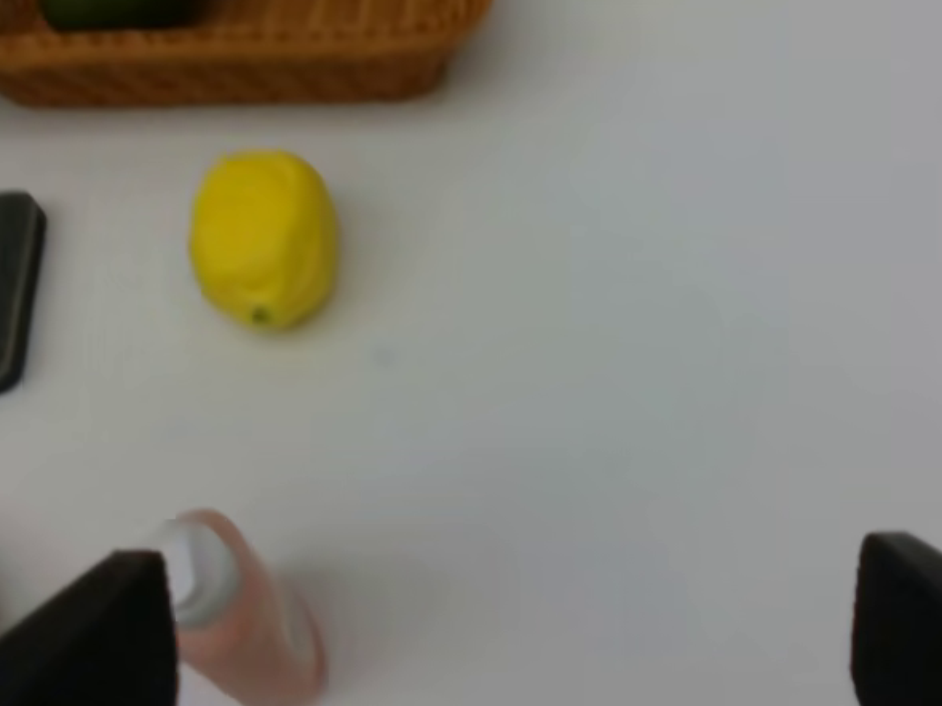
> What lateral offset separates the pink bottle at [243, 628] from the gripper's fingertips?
Left: 7 cm
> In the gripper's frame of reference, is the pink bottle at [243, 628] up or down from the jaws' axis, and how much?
Down: 10 cm
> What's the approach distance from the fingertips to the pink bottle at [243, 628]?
About 12 cm
